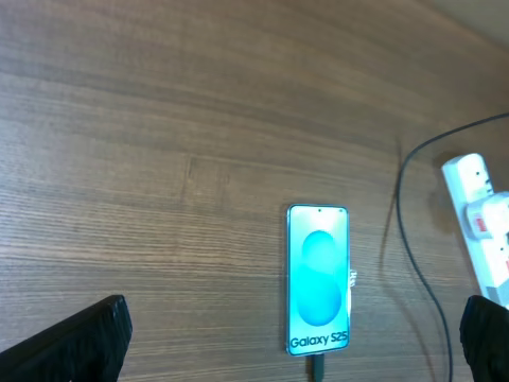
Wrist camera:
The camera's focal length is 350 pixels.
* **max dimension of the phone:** 0.15 m
